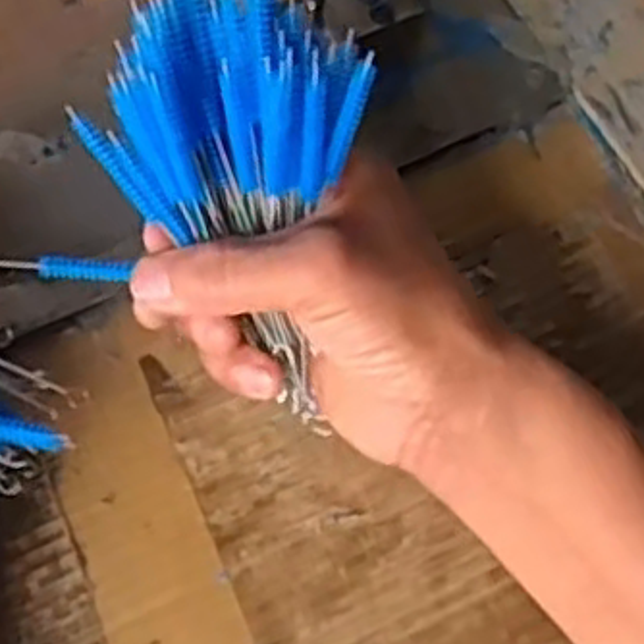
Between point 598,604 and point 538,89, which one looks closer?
point 598,604

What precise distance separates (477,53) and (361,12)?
0.07 meters

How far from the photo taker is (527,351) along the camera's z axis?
0.37 metres

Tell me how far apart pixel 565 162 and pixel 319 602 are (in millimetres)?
200

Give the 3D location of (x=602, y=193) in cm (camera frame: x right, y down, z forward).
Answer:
(11.0, -5.1, 47.4)

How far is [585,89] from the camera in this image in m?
0.49

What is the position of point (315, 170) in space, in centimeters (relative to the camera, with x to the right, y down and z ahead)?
(-0.2, -4.7, 36.6)

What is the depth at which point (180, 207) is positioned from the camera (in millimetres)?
370

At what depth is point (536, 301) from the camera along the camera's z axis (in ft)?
1.49

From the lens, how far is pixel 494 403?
0.37m

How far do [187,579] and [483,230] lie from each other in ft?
0.57

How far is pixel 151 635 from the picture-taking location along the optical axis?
39.7 centimetres

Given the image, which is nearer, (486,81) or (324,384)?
(324,384)

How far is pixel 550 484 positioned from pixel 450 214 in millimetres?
132

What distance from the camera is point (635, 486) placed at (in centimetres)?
36.8

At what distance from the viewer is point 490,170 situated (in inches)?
18.60

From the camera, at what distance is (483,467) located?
378mm

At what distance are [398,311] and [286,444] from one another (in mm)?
91

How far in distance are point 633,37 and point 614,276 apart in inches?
4.45

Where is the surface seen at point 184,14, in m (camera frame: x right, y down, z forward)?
(-0.042, -0.095, 0.355)

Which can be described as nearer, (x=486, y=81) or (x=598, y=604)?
(x=598, y=604)
